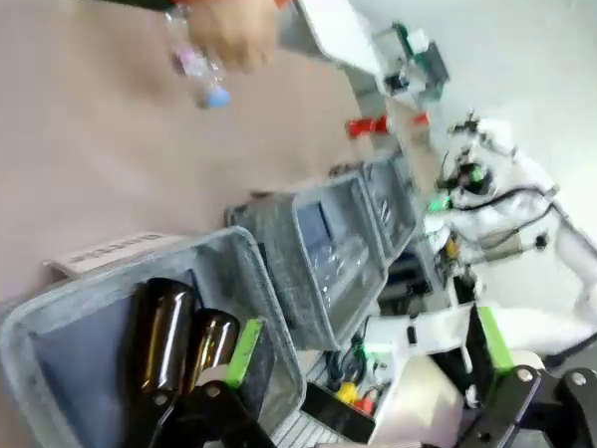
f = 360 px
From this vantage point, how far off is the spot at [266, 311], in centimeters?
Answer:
40.4
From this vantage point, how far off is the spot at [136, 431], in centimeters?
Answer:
8.0
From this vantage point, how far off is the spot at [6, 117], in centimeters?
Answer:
25.2
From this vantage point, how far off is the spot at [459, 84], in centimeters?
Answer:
297.6
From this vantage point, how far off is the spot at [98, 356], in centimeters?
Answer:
28.4
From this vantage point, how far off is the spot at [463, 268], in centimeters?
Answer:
221.2
